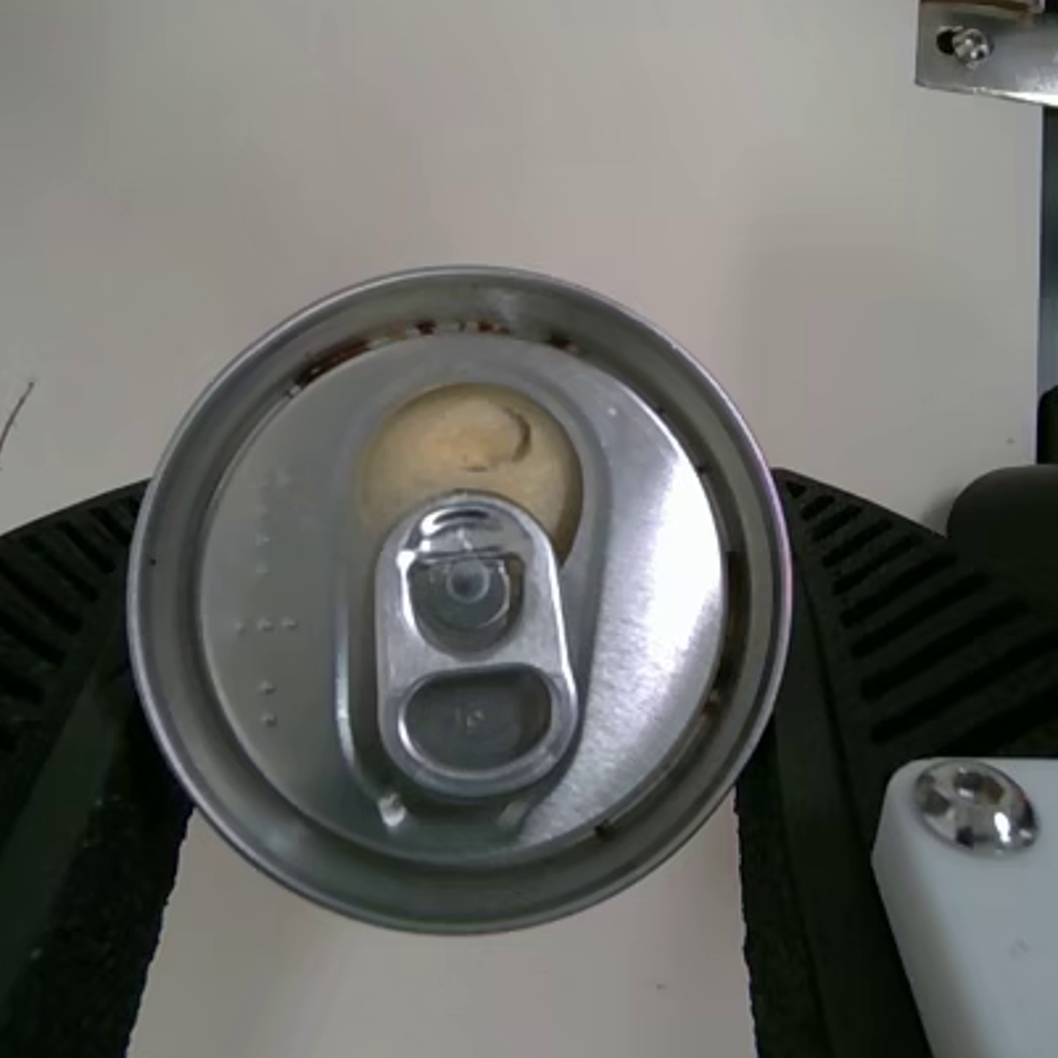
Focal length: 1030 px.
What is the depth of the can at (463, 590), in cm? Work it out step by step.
Real span ≈ 6.1 cm
Endpoints: (312, 895), (608, 302)
Span in pixels = √((608 - 312)² + (895 - 302)²) = 663 px
Distance = focal length · real span / span in pixels = 1030 · 6.1 / 663 = 9.5 cm
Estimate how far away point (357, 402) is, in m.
0.101
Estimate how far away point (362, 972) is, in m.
0.243
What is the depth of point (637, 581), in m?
0.097
